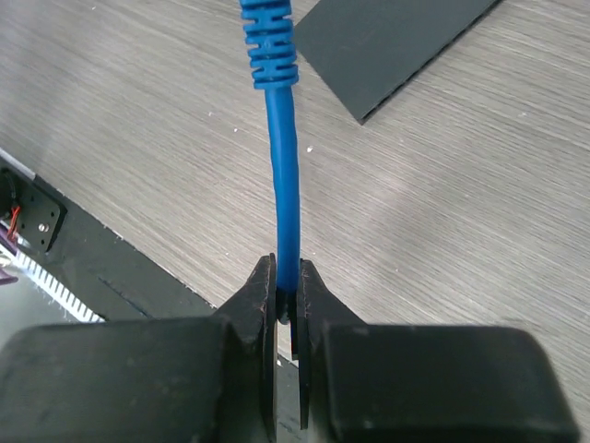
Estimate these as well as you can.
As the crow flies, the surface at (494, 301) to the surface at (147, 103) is 39.0 cm.
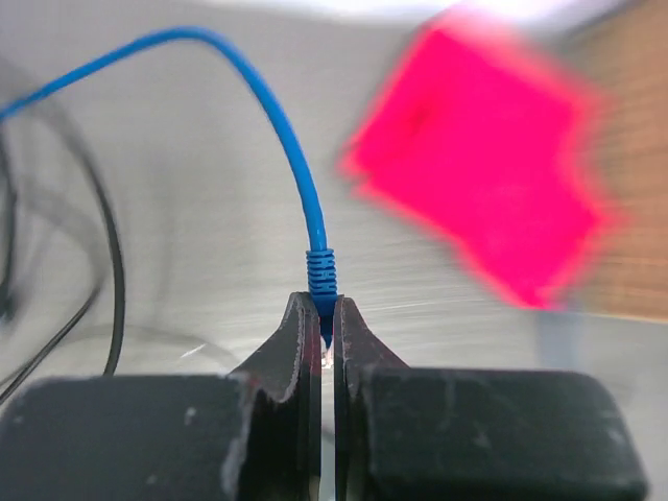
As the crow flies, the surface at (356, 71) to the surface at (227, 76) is 12.2 cm.
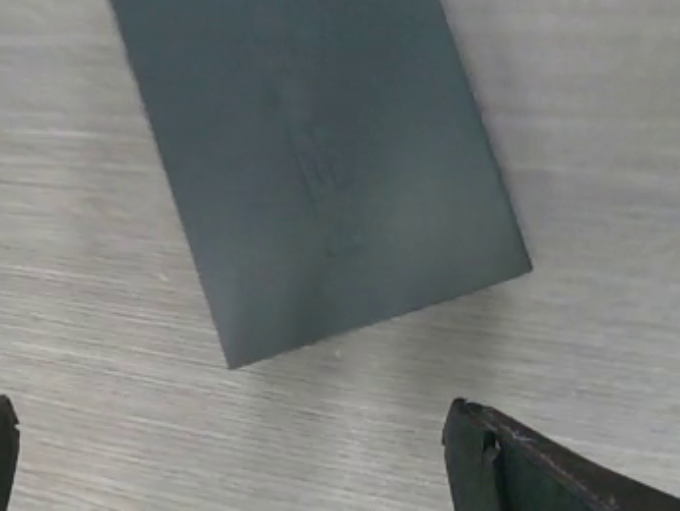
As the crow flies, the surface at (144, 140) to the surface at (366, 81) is 8.9 cm.
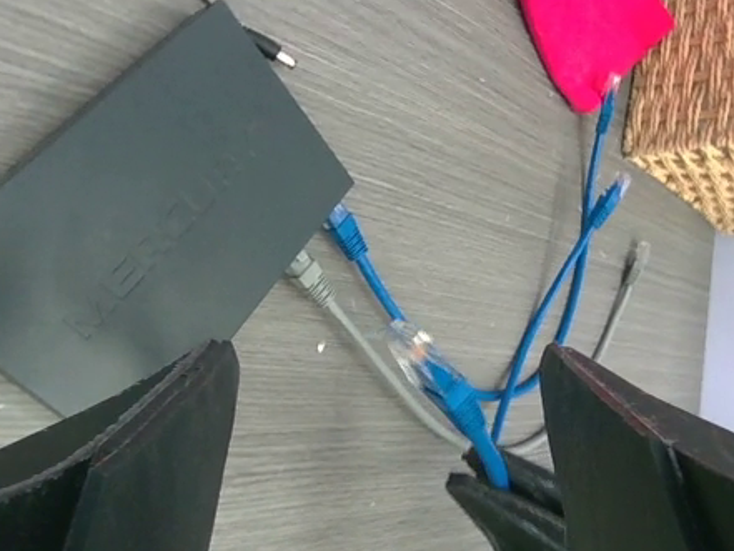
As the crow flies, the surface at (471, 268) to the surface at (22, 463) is 34.7 cm.
